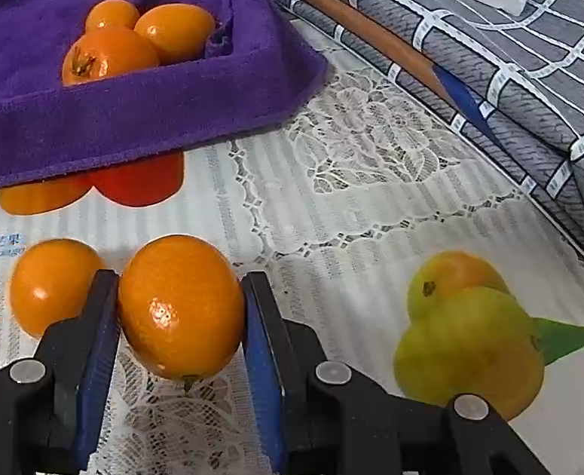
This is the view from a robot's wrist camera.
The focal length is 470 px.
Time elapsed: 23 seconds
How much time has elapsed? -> 23 seconds have elapsed.
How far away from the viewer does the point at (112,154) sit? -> 17.6 cm.
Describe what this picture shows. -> A black gripper holds an orange above a white lacy tablecloth printed with fruit, with a purple fabric container holding more oranges and a gray woven item nearby.
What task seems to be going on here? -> Picking up an orange
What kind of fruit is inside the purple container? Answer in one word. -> Oranges
